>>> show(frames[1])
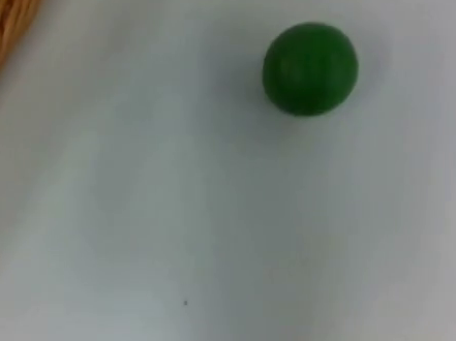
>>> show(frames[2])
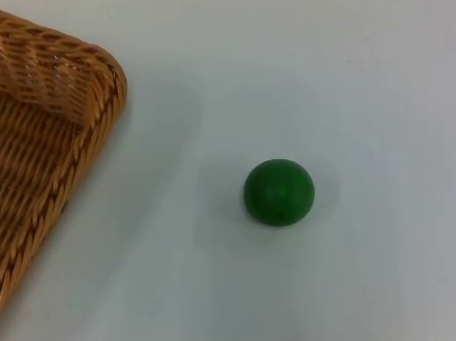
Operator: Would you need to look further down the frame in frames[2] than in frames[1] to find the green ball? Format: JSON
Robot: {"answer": "yes"}
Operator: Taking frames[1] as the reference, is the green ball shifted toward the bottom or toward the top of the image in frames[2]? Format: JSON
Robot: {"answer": "toward the bottom"}
